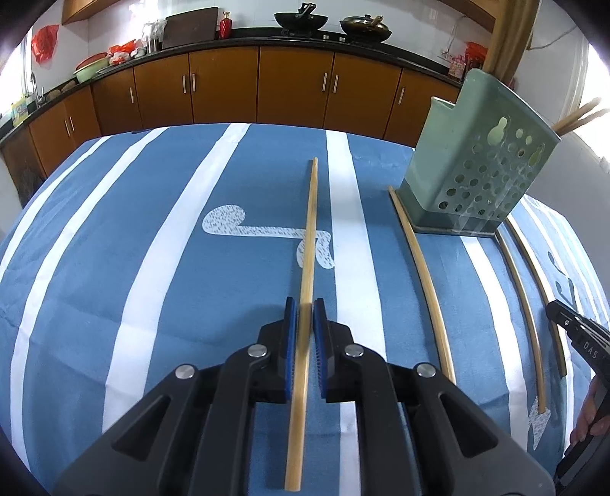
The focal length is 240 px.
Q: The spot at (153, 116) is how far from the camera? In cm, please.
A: 101.7
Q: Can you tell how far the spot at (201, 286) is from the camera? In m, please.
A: 0.131
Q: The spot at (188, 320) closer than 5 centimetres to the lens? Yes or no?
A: no
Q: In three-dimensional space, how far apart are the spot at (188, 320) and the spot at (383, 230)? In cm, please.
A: 15.5
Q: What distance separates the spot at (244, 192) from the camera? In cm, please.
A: 19.0
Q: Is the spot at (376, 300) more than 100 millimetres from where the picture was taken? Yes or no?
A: yes
